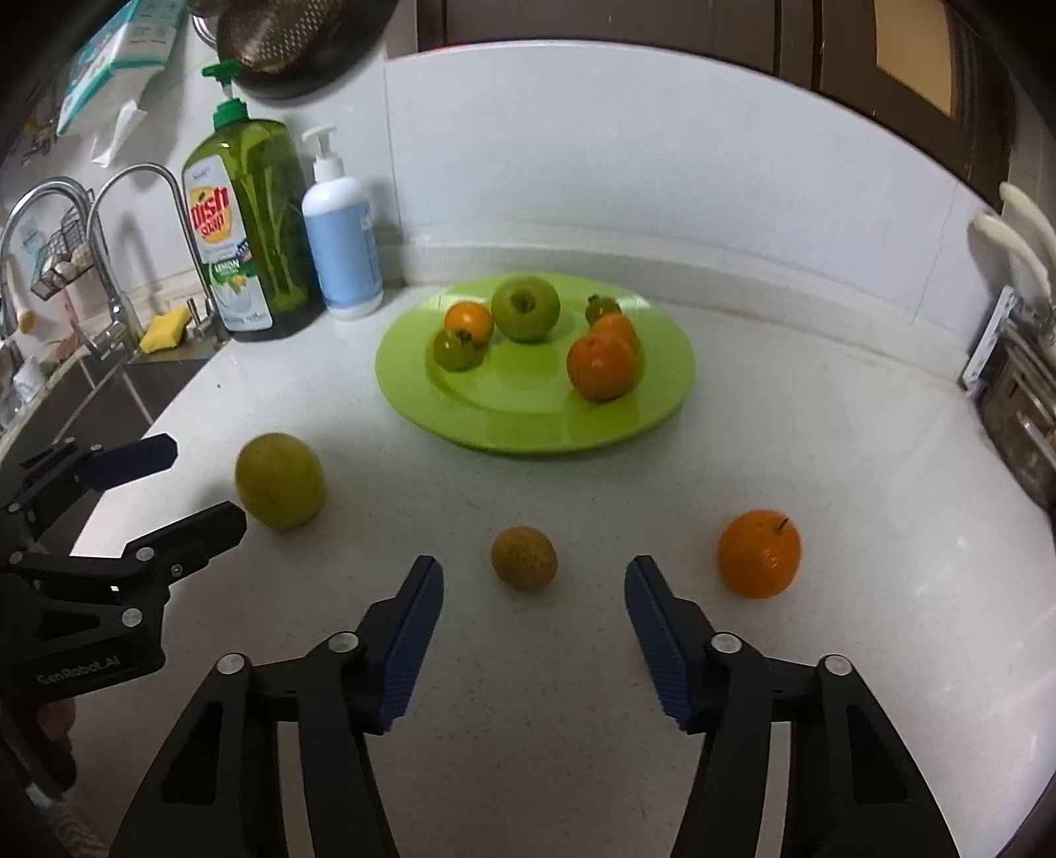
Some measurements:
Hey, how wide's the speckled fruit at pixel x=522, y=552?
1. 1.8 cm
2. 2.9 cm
2. 2.9 cm

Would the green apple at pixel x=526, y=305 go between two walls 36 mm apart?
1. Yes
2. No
2. No

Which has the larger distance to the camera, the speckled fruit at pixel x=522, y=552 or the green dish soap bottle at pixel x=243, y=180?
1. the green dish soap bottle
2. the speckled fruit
1. the green dish soap bottle

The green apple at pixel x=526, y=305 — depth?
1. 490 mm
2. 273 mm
2. 273 mm

